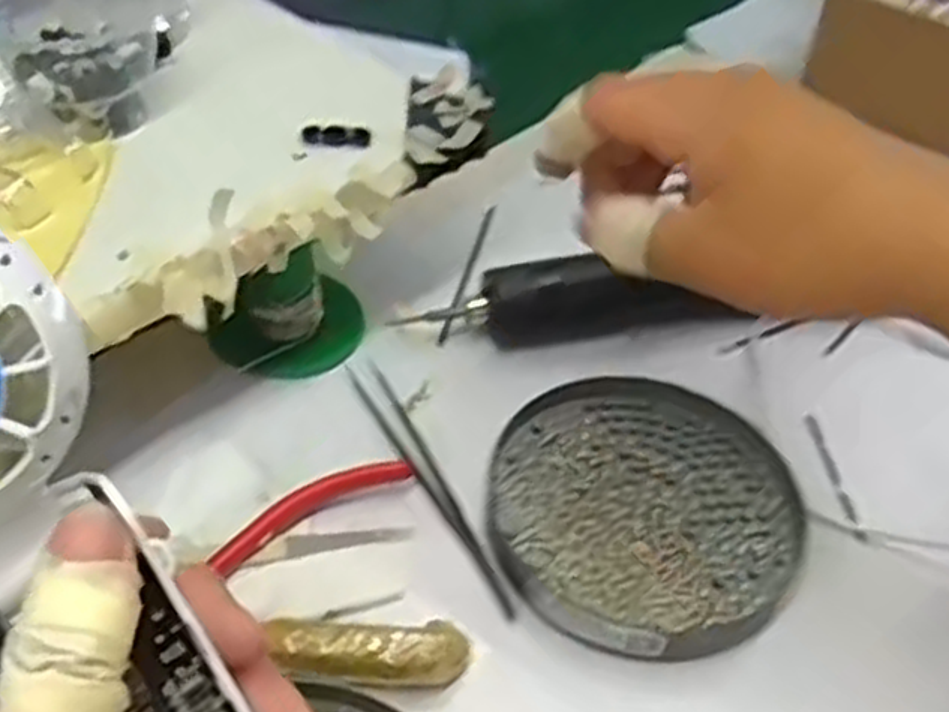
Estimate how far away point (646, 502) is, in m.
0.391
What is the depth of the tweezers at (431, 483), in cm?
41.2
